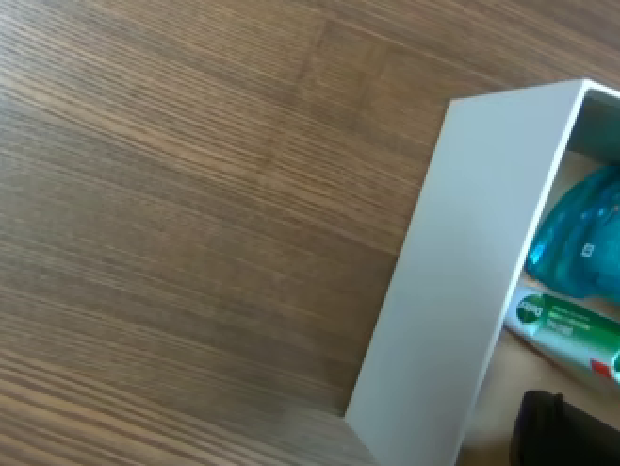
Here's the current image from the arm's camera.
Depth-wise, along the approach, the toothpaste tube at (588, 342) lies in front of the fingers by 0.143m.
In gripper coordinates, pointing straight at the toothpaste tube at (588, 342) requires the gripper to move down.
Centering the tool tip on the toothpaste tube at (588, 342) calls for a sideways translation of 0.162m right.
